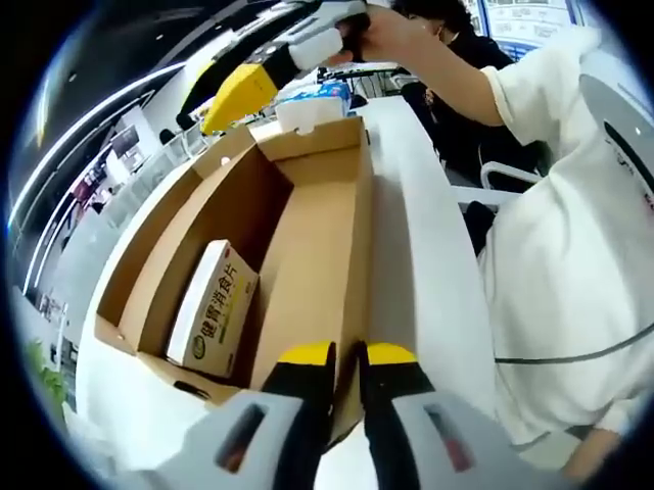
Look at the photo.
As far as I can tell, the brown cardboard shoe box seen at 307,235 is 251 mm from the camera.
The depth of the spot at 448,276 is 181 mm.
The distance from the camera to the spot at 425,264 comes out to 195 mm.
From the spot at 448,276 to the brown cardboard shoe box seen at 307,235 it is 161 mm.
From the camera's viewpoint, the farther of the spot at 248,215 and the spot at 219,264 is the spot at 248,215.
The range from the camera to the spot at 413,144 is 340 mm.
The distance from the camera to the spot at 221,154 is 284 mm.
The spot at 224,243 lies at roughly 177 mm from the camera.
